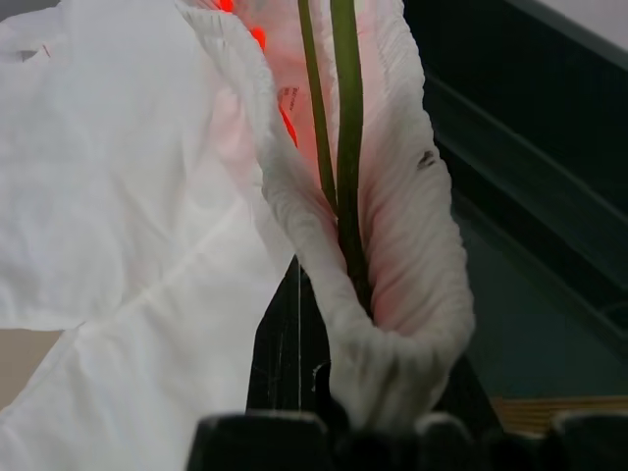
Estimate how far from the lens the spot at (28, 338) is. about 0.264 m
camera distance: the spot at (396, 392) less than the spot at (177, 244)? True or false? true
If you measured straight from the spot at (38, 181) to the spot at (91, 238) with a ruler, what would you get? about 0.078 m
Please compute the straight-line distance between the spot at (28, 338) and the spot at (177, 244). about 0.116 m
If I'm looking through this camera, how far away is the spot at (30, 210)? about 0.305 m
Measure the straight-line distance from the spot at (30, 210) to the spot at (396, 392). about 0.337 m
